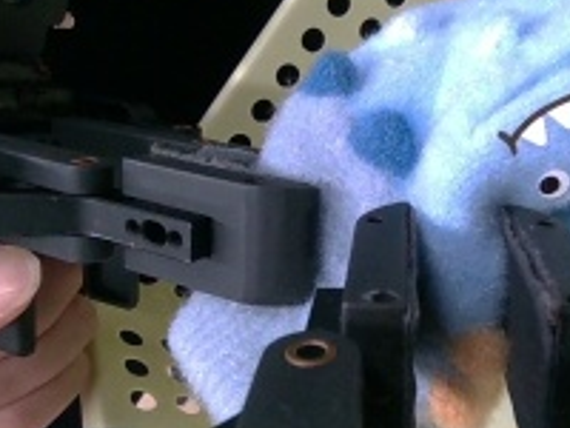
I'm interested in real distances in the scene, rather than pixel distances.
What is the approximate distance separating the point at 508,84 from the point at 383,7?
113 millimetres

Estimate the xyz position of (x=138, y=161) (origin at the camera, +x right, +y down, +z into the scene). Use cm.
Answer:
(-2.8, -1.0, 12.6)

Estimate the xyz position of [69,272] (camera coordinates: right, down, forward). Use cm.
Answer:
(-6.0, 1.7, 19.0)

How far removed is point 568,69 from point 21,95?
13.7 centimetres

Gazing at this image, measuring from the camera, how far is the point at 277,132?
5.04 inches

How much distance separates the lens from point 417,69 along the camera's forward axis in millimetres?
124

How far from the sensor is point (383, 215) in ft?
0.36

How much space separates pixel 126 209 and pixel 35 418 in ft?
0.32

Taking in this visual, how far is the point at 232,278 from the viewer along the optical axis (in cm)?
11.9

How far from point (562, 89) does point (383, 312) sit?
0.06 m

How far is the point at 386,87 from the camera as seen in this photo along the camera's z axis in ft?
0.41

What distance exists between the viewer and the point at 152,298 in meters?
0.23

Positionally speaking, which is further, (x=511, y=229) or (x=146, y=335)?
(x=146, y=335)

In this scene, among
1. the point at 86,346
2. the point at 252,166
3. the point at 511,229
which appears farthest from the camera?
the point at 86,346

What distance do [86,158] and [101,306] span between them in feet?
0.35

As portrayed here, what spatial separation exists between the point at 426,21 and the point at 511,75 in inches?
0.99

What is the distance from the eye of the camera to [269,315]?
0.13 m

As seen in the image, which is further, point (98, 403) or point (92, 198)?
point (98, 403)

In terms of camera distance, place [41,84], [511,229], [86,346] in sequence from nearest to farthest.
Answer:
[511,229] → [41,84] → [86,346]

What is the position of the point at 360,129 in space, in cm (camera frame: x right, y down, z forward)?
(1.5, -1.7, 12.1)

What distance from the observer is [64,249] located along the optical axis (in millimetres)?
135

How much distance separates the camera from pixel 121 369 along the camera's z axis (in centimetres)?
22.8

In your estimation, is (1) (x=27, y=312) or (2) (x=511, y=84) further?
(1) (x=27, y=312)
